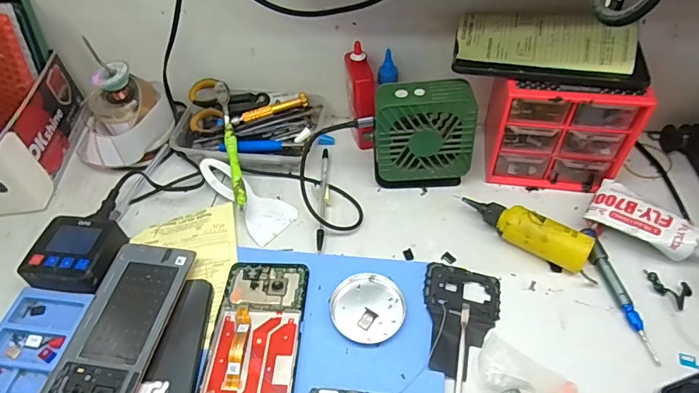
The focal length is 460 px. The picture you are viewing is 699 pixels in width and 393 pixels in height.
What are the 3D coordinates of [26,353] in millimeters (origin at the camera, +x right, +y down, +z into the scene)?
(-273, 132, 386)

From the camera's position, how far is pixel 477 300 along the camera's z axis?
40.8 centimetres

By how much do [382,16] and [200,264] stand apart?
1.031 ft

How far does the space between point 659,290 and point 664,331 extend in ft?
0.12

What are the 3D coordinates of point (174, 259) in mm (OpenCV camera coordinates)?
(-164, 59, 428)

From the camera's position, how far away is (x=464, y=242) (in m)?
0.45

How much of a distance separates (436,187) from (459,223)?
5.3 cm

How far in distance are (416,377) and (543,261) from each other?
170 millimetres

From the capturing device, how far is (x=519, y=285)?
42.0 cm

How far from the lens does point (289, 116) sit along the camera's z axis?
0.55m

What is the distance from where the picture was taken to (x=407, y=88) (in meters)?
0.44

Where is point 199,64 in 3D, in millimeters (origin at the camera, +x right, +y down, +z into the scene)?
(-182, -160, 555)

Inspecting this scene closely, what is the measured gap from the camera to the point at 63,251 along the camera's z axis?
42.5cm

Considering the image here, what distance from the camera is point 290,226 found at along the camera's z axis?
18.74 inches

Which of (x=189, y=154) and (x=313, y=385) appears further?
(x=189, y=154)

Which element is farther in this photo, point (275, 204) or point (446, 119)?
point (275, 204)

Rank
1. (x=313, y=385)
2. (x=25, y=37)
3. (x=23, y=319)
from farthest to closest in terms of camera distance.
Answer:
(x=25, y=37), (x=23, y=319), (x=313, y=385)

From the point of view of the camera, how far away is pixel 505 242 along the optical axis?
44.7 centimetres

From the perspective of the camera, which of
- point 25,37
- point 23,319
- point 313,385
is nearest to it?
point 313,385

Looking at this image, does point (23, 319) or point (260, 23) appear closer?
point (23, 319)

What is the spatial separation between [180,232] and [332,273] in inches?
6.43

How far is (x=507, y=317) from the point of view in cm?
39.9

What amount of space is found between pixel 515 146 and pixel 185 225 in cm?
35.4
